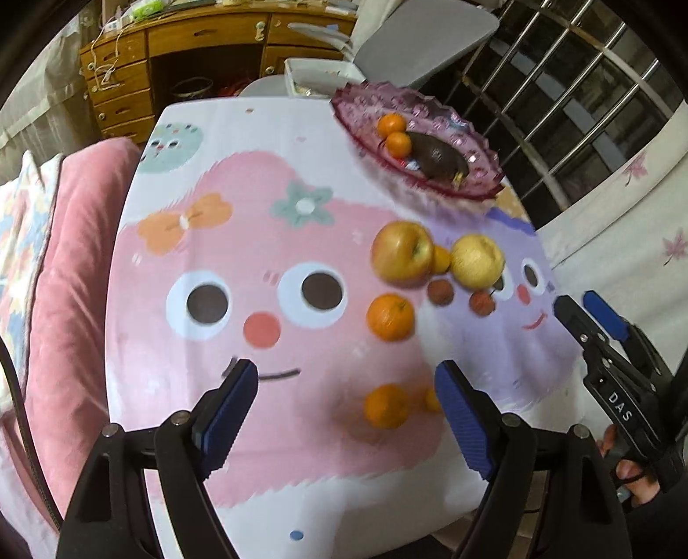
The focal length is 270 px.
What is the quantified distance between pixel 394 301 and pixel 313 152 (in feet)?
0.77

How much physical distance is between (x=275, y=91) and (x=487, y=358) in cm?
91.9

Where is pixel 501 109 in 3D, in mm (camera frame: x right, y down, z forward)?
(436, -479, 547)

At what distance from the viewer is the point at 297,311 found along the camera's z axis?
0.25 m

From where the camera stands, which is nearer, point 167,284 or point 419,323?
point 167,284

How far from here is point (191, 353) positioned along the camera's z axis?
0.20 meters

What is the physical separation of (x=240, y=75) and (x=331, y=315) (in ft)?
4.92

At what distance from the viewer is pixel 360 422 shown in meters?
0.22

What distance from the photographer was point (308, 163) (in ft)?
1.07

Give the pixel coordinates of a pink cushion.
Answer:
(75,241)

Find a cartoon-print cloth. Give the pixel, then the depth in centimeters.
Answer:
(265, 241), 26.7 centimeters

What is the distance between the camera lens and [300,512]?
169 mm

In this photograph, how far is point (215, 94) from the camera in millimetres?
1074

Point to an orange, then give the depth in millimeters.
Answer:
(385,406), 200 millimeters

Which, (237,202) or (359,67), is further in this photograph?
(359,67)

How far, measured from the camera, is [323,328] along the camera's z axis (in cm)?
24.6

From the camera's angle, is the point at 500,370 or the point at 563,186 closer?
the point at 500,370

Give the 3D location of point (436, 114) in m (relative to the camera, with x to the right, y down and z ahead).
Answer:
(0.164, -0.296, 0.399)

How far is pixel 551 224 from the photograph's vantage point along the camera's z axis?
388 mm

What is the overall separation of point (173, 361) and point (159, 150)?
0.29 m
